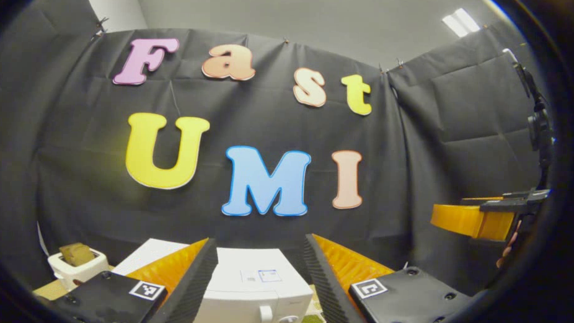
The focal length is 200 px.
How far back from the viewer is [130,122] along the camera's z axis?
586 mm

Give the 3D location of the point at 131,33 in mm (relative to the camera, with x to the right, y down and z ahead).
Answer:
(-845, -817, 613)

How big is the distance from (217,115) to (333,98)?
23.70 inches

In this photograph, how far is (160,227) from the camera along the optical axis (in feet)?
1.91

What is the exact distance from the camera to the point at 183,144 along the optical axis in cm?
66.9

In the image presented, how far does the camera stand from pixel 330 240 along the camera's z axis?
81.5cm

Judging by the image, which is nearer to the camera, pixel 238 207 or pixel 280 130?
pixel 238 207

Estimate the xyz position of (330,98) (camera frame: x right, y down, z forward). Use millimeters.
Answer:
(238, -367, 977)

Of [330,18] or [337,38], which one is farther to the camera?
[337,38]

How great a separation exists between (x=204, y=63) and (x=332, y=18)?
166.6cm

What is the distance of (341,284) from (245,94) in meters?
0.86

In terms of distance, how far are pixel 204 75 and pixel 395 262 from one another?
142.1 centimetres

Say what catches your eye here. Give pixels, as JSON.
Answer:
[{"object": "white toaster", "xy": [78, 272]}]

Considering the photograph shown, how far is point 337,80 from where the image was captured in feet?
3.38

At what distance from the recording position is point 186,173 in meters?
0.66

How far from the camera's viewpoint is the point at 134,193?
556mm

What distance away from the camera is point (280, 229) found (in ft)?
2.49
